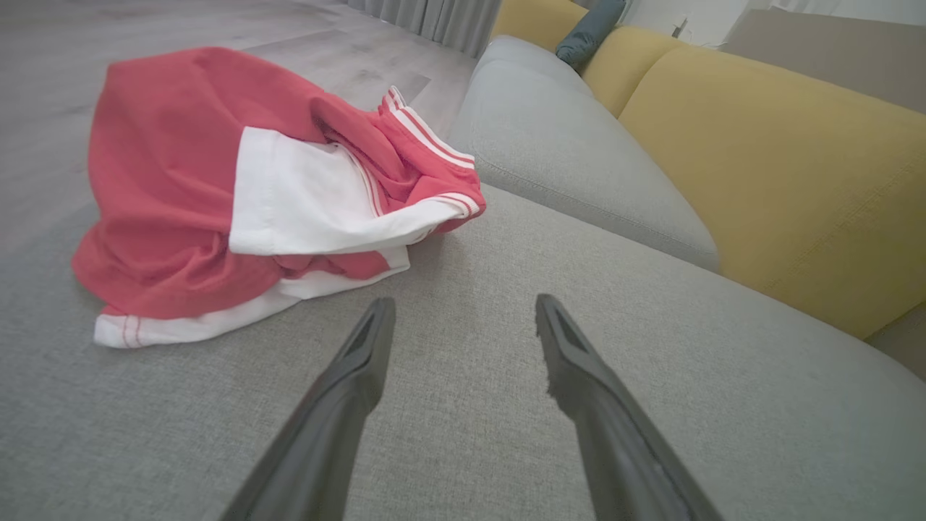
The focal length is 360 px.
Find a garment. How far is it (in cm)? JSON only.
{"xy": [271, 189], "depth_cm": 16.7}
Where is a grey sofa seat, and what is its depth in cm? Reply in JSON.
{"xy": [139, 428], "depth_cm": 14.2}
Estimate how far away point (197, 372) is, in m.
0.163
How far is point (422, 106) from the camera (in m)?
1.723
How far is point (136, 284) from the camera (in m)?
0.169
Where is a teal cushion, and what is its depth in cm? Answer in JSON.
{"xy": [576, 48], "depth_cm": 204.4}
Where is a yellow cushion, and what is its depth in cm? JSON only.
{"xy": [789, 154], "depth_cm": 65.1}
